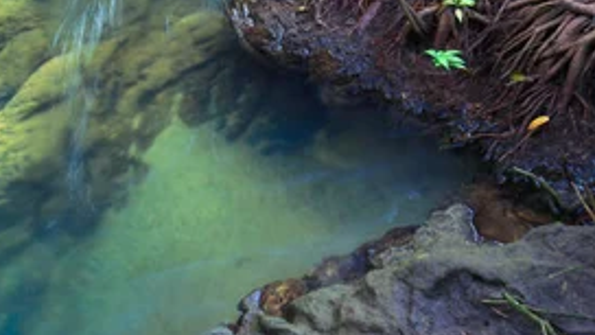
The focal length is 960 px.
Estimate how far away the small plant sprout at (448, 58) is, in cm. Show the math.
Endpoints: (427, 58), (464, 59)
Actual span ~ 18.1 cm
Span in the image = sqrt((464 - 427)**2 + (59 - 58)**2) = 37 px
Depth = focal length * actual span / span in the image = 960 * 18.1 / 37 = 469.6 cm
